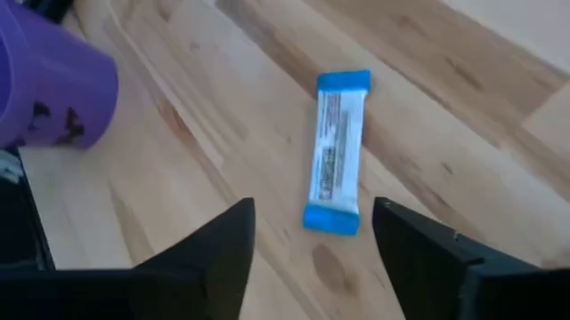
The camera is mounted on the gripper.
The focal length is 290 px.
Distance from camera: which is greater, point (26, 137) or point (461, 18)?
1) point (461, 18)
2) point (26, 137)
2
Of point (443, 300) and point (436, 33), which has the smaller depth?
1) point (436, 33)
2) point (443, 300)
2
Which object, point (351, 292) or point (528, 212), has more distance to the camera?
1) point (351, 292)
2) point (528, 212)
1
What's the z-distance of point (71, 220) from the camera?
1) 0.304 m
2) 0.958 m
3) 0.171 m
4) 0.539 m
1
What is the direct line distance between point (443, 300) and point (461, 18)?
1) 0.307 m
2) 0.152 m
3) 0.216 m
2
